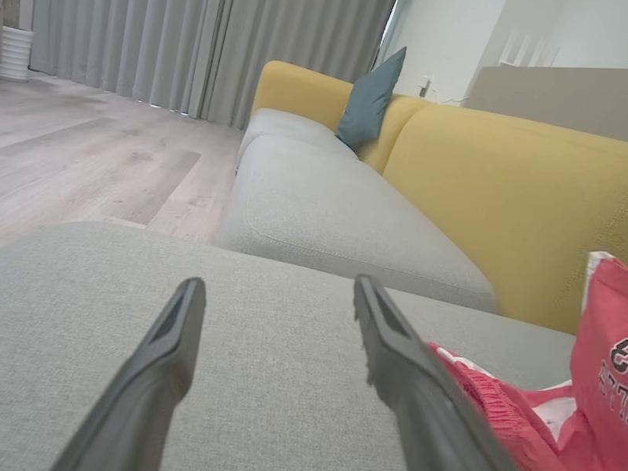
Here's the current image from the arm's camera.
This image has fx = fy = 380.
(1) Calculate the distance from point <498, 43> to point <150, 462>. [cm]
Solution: 216.2 cm.
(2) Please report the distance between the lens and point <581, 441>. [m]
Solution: 0.256 m.
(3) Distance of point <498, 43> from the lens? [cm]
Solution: 182.5 cm.
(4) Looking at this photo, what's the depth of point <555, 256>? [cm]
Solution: 75.2 cm.
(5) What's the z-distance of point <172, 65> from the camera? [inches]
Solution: 135.2 in.
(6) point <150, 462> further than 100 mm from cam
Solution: No.
